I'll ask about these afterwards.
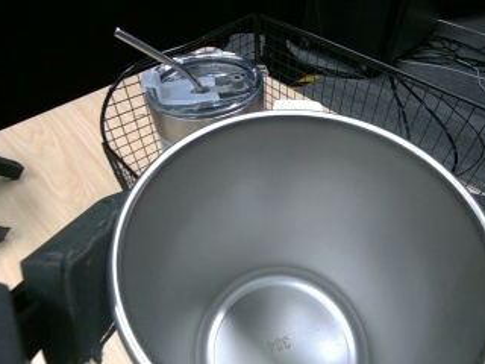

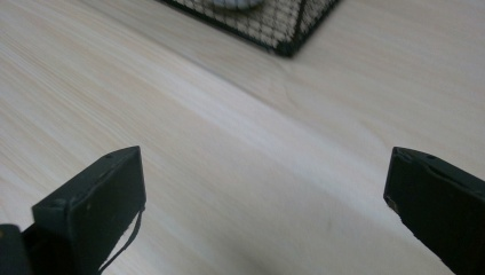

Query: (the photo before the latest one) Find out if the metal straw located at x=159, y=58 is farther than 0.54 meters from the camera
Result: no
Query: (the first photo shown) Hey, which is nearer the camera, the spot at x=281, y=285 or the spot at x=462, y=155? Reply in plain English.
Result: The spot at x=281, y=285.
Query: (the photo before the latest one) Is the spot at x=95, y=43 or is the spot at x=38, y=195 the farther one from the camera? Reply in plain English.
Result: The spot at x=95, y=43 is the more distant one.
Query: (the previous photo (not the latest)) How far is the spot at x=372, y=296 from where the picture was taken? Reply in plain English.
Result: Its depth is about 0.096 meters.
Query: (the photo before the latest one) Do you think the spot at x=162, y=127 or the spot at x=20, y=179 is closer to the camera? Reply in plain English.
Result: Should be the spot at x=162, y=127.
